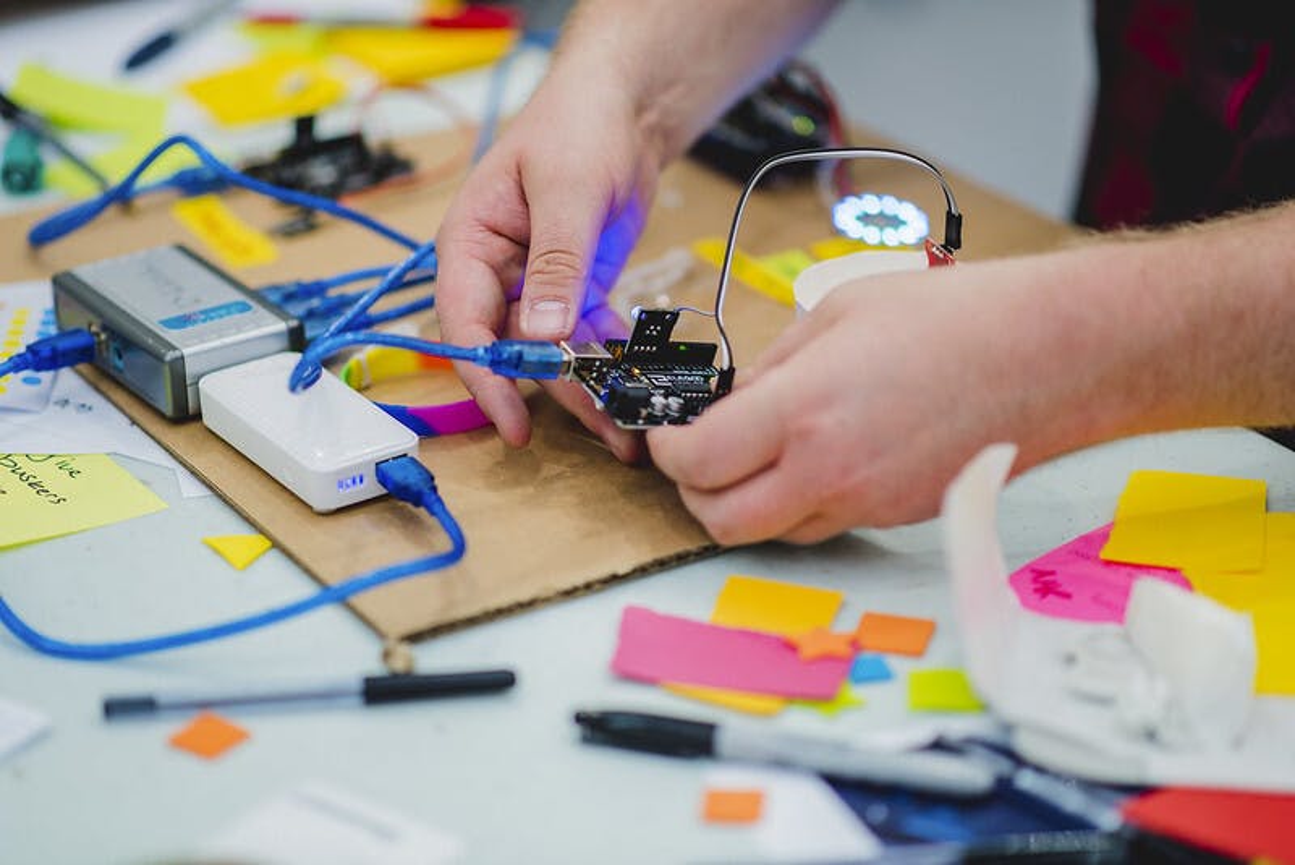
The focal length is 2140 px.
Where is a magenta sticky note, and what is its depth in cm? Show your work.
Position in the image: (719, 658)
Edge pixels: (619, 640), (844, 679)
Size in the image = √((844 − 619)² + (679 − 640)²) = 228 px
Physical size ≈ 7.4 cm
Distance from the camera = focal length × physical size ÷ size in the image = 2140 × 7.4 ÷ 228 = 69.5 cm
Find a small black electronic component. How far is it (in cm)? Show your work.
Position in the image: (329, 164)
Edge pixels: (245, 167), (411, 164)
Size in the image = √((411 − 245)² + (167 − 164)²) = 166 px
Physical size ≈ 7.7 cm
Distance from the camera = focal length × physical size ÷ size in the image = 2140 × 7.7 ÷ 166 = 99.3 cm
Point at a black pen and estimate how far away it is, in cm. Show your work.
Position in the image: (785, 750)
Edge pixels: (575, 718), (993, 783)
Size in the image = √((993 − 575)² + (783 − 718)²) = 423 px
Physical size ≈ 12.9 cm
Distance from the camera = focal length × physical size ÷ size in the image = 2140 × 12.9 ÷ 423 = 65.3 cm
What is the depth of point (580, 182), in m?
0.84
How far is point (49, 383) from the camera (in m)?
0.82
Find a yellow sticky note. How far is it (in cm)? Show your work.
Position in the image: (420, 51)
Edge pixels: (329, 49), (512, 46)
Size in the image = √((512 − 329)² + (49 − 46)²) = 183 px
Physical size ≈ 9.8 cm
Distance from the camera = focal length × physical size ÷ size in the image = 2140 × 9.8 ÷ 183 = 114.6 cm
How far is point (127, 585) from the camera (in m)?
0.71
